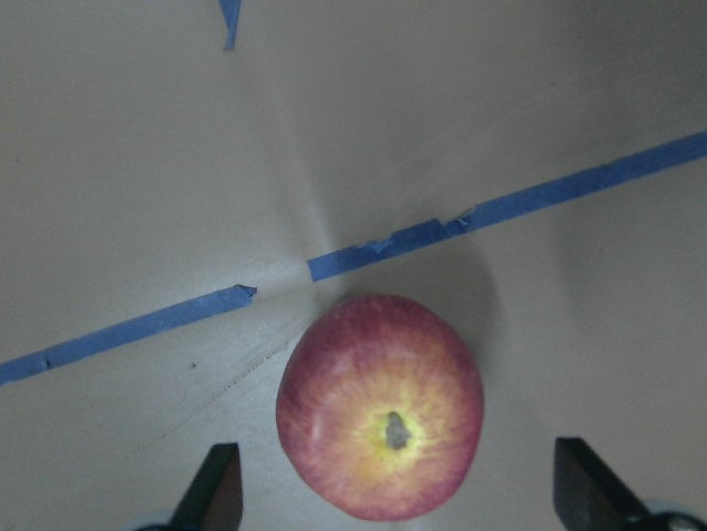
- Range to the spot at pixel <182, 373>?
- Its depth is about 9.2 inches.
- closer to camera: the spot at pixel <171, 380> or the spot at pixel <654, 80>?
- The spot at pixel <654, 80> sits closer.
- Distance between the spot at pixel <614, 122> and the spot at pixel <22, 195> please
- They're about 10.0 inches apart.
